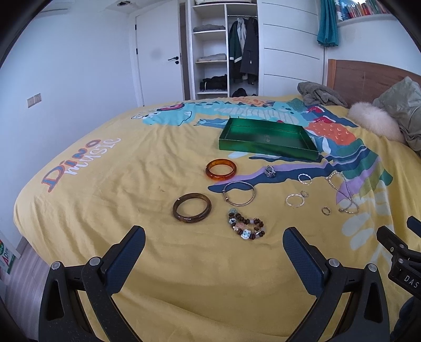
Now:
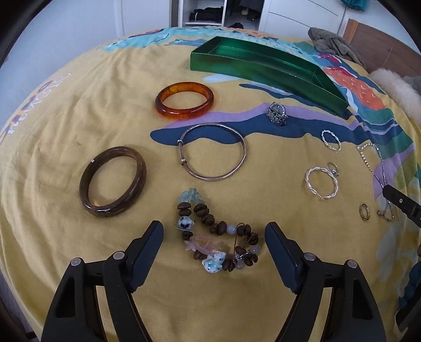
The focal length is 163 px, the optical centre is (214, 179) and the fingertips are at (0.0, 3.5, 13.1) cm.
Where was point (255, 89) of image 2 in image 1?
[257, 159]
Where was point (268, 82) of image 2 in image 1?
[265, 152]
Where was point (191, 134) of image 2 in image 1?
[228, 187]
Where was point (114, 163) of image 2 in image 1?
[190, 200]
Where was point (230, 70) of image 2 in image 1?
[243, 148]
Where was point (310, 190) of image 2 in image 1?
[288, 204]
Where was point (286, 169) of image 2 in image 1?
[276, 197]
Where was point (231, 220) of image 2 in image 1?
[251, 218]
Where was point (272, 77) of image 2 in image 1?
[268, 147]
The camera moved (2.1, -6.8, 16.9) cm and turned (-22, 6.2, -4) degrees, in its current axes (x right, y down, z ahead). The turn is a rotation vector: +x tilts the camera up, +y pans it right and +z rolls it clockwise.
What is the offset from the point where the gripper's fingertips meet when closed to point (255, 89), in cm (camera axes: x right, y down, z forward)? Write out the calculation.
Match in image 1: (257, 159)
Lens distortion: too large to triangulate
Estimated depth ≈ 20.6 cm
Right of the camera ≈ 6.0 cm
Down from the camera ≈ -13.2 cm
From the fingertips = (right, down, depth) - fingertips = (6.0, -13.2, 20.6) - (0.0, 3.5, 13.1) = (6.0, -16.7, 7.5) cm
If I closed now, would that point be between the fingertips? no
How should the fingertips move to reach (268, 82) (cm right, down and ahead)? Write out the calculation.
Match in image 1: (265, 152)
Lens distortion: too large to triangulate
Estimated depth ≈ 22.3 cm
Right of the camera ≈ 9.0 cm
Down from the camera ≈ -16.0 cm
From the fingertips = (right, down, depth) - fingertips = (9.0, -16.0, 22.3) - (0.0, 3.5, 13.1) = (9.0, -19.5, 9.2) cm
If I closed now, would that point be between the fingertips? no
